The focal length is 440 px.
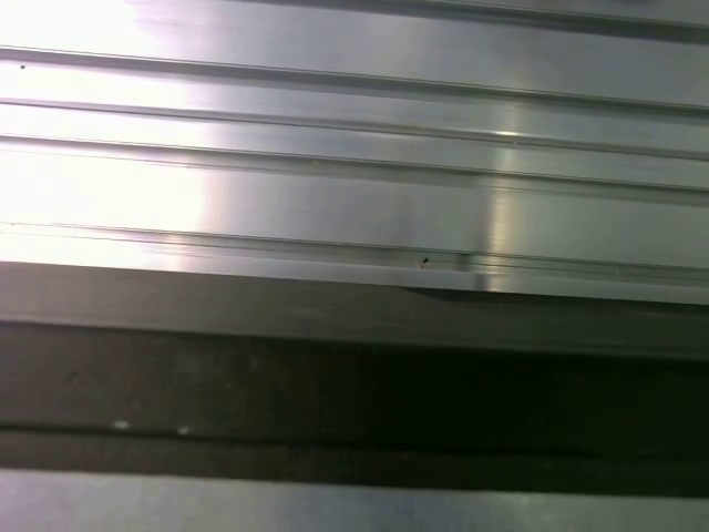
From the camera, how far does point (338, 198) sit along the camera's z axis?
0.218m

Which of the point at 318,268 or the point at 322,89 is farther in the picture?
the point at 318,268

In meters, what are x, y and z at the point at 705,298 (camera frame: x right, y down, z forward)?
(0.184, 0.014, 0.227)

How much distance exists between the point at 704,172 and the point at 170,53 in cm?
26.2

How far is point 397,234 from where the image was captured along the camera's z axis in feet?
0.729

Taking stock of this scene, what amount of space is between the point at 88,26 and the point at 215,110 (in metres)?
0.067

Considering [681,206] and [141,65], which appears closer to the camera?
[141,65]

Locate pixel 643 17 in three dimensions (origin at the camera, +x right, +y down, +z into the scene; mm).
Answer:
(141, -124, 211)

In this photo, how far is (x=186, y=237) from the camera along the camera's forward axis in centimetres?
21.7

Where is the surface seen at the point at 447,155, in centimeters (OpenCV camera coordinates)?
(4.5, -5.6, 21.0)

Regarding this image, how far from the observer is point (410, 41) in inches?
8.07

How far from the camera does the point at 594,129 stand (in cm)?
20.9

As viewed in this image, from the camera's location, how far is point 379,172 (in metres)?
0.215

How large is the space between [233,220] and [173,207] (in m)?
0.029

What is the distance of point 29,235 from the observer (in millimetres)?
217

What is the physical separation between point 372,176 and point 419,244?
1.62 inches

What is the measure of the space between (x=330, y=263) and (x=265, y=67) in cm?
9.7

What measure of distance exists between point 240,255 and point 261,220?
0.022 m

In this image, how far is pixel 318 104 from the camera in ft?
0.668

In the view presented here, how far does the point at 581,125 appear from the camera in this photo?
20.9 cm
